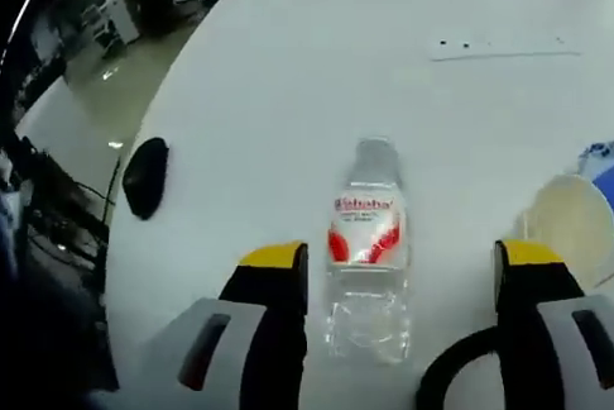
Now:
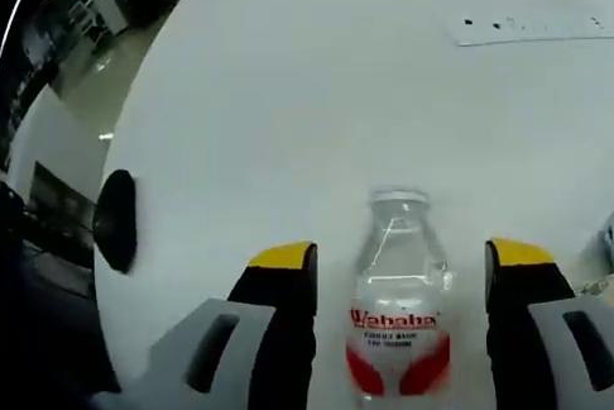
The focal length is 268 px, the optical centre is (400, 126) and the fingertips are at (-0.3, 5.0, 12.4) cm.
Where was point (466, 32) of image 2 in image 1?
[442, 49]
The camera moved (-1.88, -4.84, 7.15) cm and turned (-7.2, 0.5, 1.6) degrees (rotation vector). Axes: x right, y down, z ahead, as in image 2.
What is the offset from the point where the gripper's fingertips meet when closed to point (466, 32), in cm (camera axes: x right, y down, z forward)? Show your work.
Match in image 1: (442, 49)
Lens distortion: too large to triangulate
Estimated depth ≈ 26.8 cm
Right of the camera ≈ 7.1 cm
Down from the camera ≈ -10.1 cm
From the fingertips = (right, down, depth) − fingertips = (7.1, -10.1, 26.8) − (-0.3, 5.0, 12.4) = (7.4, -15.1, 14.4) cm
Between the fingers? no
